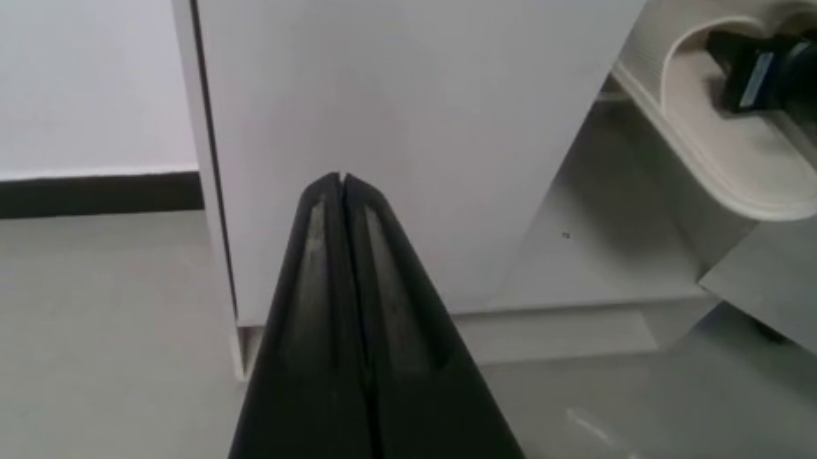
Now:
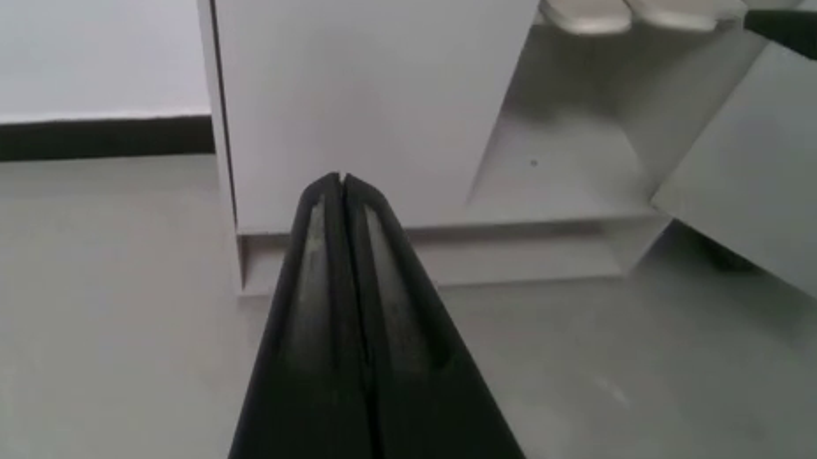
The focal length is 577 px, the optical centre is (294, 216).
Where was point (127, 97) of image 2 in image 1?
[114, 154]
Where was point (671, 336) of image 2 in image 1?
[719, 427]
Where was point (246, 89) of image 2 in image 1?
[243, 191]
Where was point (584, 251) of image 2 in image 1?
[620, 327]
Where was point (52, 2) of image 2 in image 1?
[26, 56]
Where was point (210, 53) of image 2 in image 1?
[199, 157]
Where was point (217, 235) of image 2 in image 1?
[212, 306]
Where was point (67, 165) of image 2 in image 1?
[49, 223]
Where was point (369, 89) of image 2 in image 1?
[390, 188]
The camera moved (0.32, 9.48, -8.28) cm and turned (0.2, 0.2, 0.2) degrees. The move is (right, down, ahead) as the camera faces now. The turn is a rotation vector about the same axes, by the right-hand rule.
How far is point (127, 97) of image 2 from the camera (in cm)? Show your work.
Match in image 1: (114, 154)
Lens distortion: small
With the camera's turn undone = (114, 154) rotated by (-0.2, -0.2, -0.2) degrees = (112, 157)
Parallax in y = 157 − 97 = 60 px
Pixels from centre = 157 − 216 = -59 px
Depth = (focal length × move down − pixels from centre × move ahead) / parallax = (577 × 9.48 − (-59) × (-8.28)) / 60 = (5469.96 − 488.52) / 60 = 4981.44 / 60 = 83.0 cm
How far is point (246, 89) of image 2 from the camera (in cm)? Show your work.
Match in image 1: (243, 191)
Lens distortion: small
With the camera's turn undone = (243, 191) rotated by (-0.2, -0.2, -0.2) degrees = (241, 193)
Parallax in y = 193 − 89 = 104 px
Pixels from centre = 193 − 216 = -23 px
Depth = (focal length × move down − pixels from centre × move ahead) / parallax = (577 × 9.48 − (-23) × (-8.28)) / 104 = (5469.96 − 190.44) / 104 = 5279.52 / 104 = 50.8 cm
